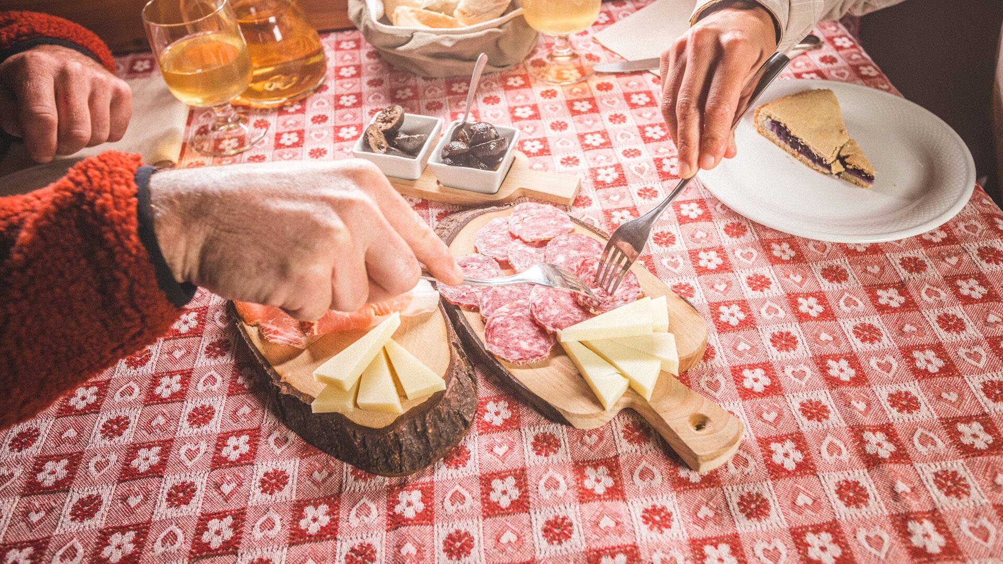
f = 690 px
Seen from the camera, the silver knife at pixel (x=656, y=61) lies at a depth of 738 mm.
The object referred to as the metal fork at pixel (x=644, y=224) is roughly 226 mm long.
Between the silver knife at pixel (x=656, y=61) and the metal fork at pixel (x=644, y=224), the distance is 286 mm.
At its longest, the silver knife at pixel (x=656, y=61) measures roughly 244 mm.
